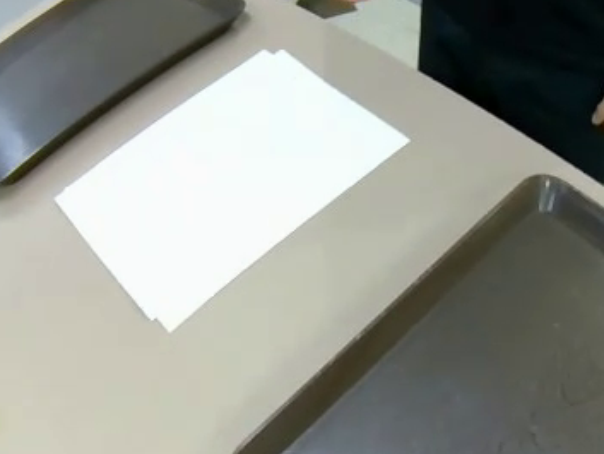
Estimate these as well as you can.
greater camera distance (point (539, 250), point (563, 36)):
Point (563, 36)
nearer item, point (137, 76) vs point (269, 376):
Point (269, 376)
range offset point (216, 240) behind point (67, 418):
70 mm
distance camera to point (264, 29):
676 mm
